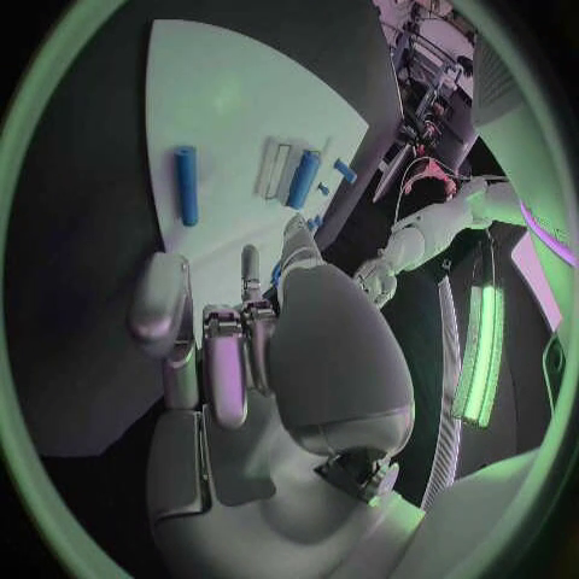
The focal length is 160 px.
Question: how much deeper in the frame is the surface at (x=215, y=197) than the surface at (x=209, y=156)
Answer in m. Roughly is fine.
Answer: 0.03 m

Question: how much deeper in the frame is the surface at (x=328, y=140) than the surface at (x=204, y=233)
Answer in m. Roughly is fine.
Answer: 0.05 m

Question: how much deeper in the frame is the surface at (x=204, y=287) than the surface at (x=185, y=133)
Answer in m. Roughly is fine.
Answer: 0.12 m

